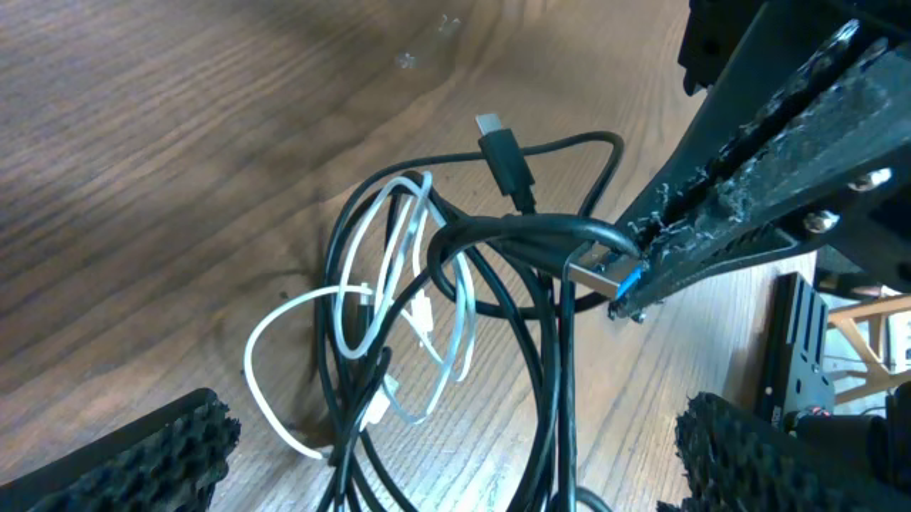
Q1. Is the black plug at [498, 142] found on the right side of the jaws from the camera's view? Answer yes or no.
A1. yes

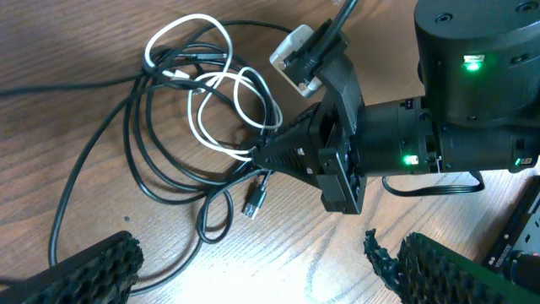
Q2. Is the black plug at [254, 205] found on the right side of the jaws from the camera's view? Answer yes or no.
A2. no

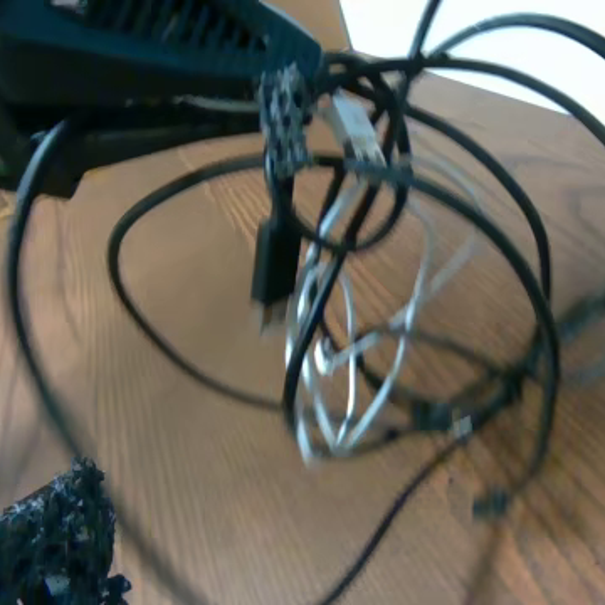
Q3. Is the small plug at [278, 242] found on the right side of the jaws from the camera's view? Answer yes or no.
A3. no

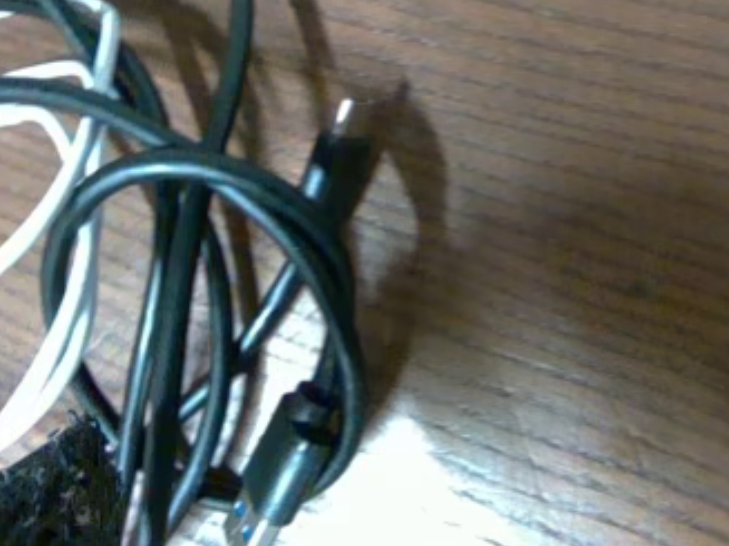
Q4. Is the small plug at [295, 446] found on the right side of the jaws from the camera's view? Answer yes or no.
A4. no

